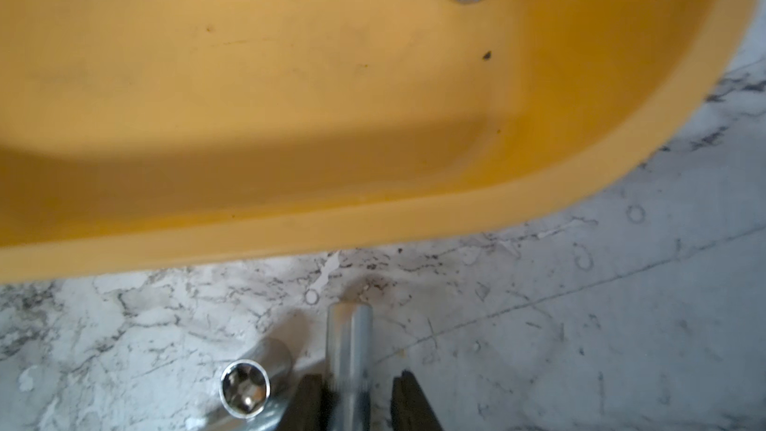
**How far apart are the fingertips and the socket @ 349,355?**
roughly 0.016 m

